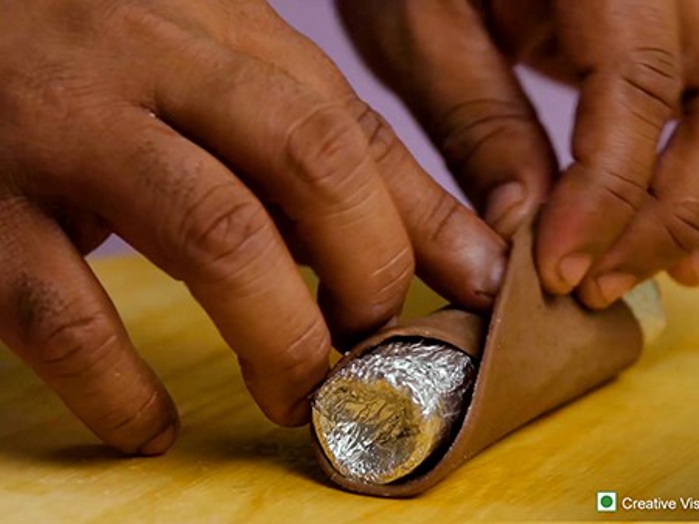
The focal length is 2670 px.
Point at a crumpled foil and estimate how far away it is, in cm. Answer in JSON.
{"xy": [413, 398], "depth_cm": 52.3}
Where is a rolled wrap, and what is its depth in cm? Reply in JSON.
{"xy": [510, 364], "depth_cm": 54.6}
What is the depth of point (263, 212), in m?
0.51
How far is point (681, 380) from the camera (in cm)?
59.8
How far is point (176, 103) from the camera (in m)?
0.51
